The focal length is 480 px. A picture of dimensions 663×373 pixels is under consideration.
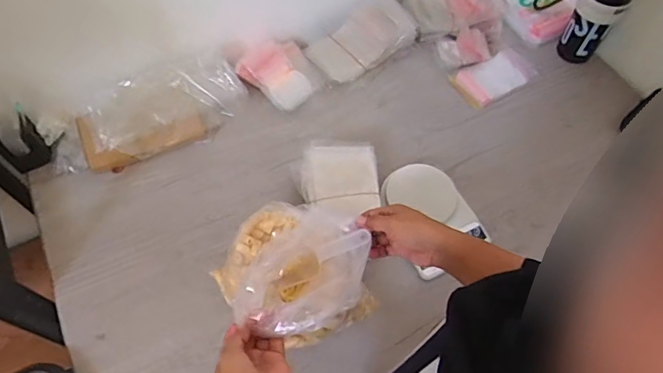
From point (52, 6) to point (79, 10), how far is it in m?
0.038

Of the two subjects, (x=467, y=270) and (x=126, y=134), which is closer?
(x=467, y=270)

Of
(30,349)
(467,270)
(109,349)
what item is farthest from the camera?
(30,349)

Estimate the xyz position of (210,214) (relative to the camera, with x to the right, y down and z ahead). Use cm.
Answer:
(-20.5, 4.8, 81.7)

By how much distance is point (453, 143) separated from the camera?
892mm

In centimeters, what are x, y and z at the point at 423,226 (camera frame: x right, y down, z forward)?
(11.3, 4.9, 59.2)

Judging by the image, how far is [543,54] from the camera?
3.286 ft

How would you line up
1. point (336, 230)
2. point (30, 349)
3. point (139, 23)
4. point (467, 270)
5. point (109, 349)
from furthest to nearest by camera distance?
point (30, 349), point (139, 23), point (109, 349), point (336, 230), point (467, 270)

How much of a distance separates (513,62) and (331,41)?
1.224 ft

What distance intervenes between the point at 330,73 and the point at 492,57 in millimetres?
329

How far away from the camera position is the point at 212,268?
0.759 meters

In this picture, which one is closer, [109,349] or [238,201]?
[109,349]

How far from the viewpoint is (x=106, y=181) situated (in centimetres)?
82.8

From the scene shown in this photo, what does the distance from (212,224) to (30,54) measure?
39.2 cm

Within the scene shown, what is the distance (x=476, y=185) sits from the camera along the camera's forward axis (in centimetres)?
84.4

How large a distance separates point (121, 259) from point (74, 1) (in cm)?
40.7

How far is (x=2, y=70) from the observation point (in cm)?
75.6

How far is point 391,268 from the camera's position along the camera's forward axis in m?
0.763

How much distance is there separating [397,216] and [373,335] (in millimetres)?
211

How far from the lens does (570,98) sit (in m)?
0.940

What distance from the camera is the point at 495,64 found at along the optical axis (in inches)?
38.06

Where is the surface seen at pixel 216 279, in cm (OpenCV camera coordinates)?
(-17.6, 14.2, 73.6)

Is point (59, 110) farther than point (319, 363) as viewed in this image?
Yes
